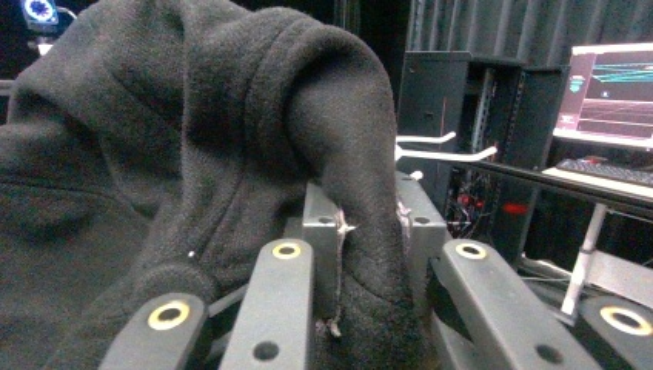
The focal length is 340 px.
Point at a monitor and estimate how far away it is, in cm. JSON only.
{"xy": [606, 107], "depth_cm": 127.0}
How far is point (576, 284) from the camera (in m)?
1.459
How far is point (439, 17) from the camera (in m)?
2.012
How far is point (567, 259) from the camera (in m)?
1.789
